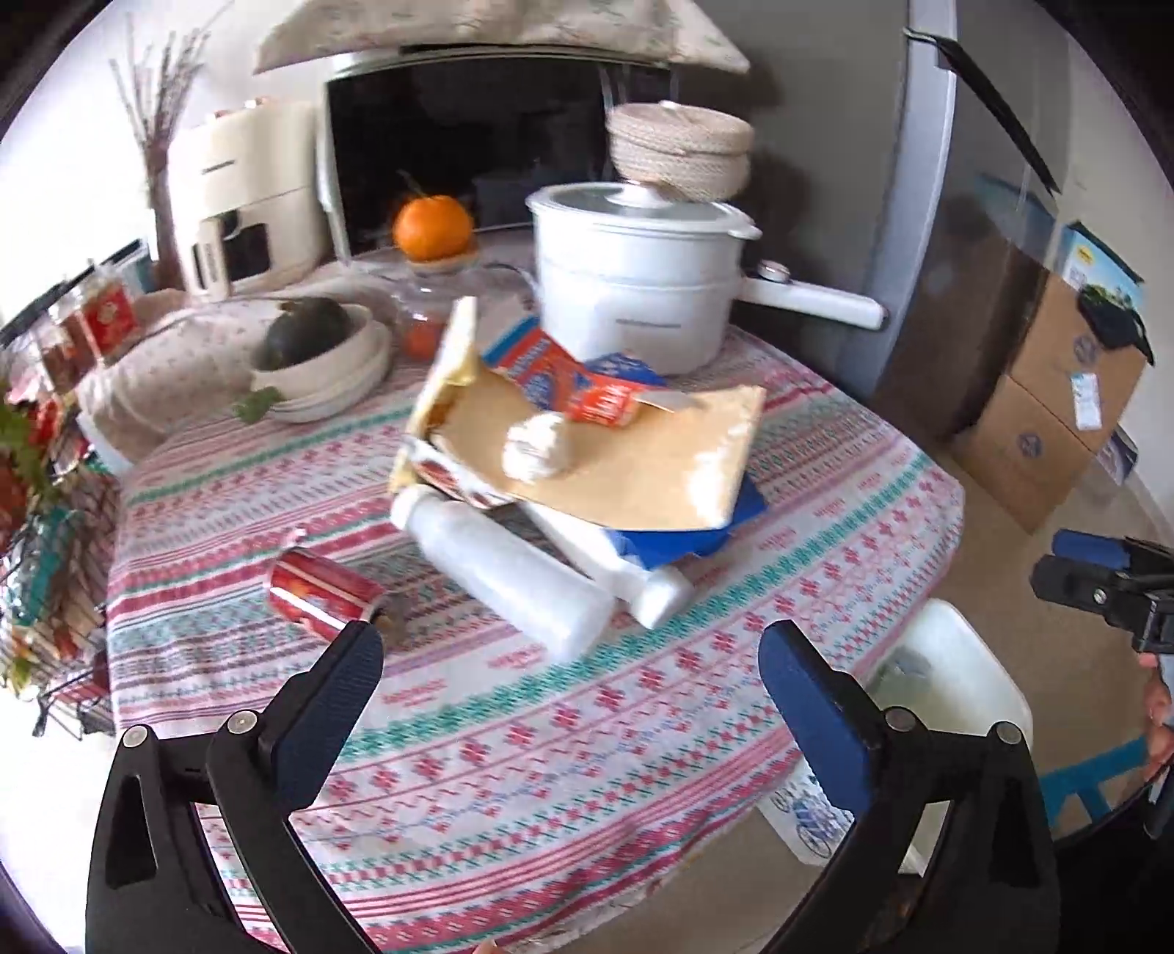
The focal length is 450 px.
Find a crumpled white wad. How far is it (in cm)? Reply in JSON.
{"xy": [535, 446], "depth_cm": 25.4}
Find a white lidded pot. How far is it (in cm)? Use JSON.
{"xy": [632, 287], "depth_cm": 37.8}
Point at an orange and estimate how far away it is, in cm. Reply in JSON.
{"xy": [432, 228], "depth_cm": 37.3}
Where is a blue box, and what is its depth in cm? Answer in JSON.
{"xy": [676, 540], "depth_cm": 24.3}
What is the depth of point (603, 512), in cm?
25.2
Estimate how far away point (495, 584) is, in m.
0.26
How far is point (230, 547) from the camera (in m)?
0.30
